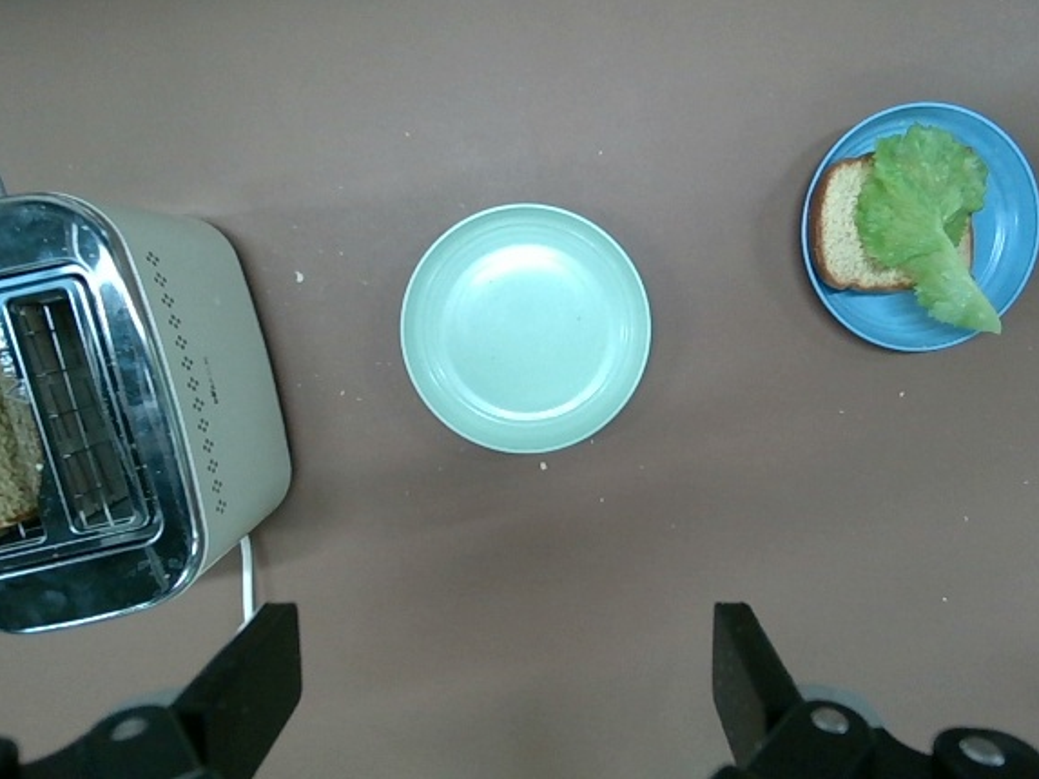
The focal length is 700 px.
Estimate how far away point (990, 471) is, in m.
0.607
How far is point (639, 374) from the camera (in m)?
0.567
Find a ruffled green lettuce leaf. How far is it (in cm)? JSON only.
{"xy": [920, 209], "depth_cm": 52.5}
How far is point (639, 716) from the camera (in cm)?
61.9
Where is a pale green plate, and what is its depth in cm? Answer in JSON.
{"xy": [526, 328], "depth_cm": 57.5}
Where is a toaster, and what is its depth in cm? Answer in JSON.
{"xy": [211, 399], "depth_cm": 45.0}
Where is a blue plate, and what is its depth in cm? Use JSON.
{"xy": [1016, 220], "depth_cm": 56.7}
